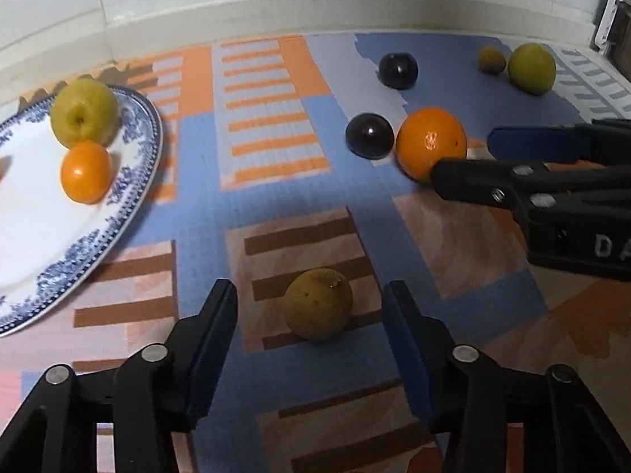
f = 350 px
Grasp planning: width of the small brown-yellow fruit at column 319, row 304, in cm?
About 2.6cm.
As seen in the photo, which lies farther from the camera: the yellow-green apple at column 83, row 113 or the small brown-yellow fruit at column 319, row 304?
The yellow-green apple.
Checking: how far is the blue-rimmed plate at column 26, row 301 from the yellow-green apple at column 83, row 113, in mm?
About 118mm.
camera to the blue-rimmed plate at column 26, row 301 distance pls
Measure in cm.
About 12.0cm.
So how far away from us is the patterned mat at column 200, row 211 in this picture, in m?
About 0.173m.
